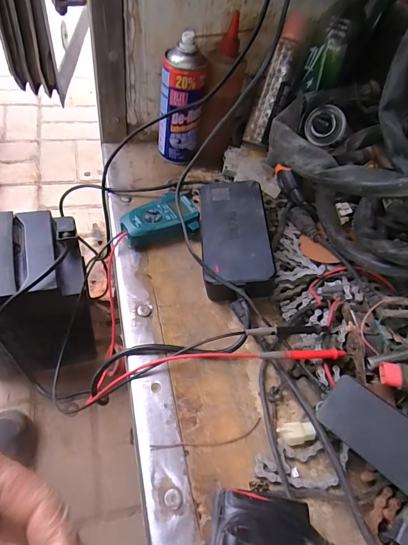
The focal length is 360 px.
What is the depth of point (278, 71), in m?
0.51
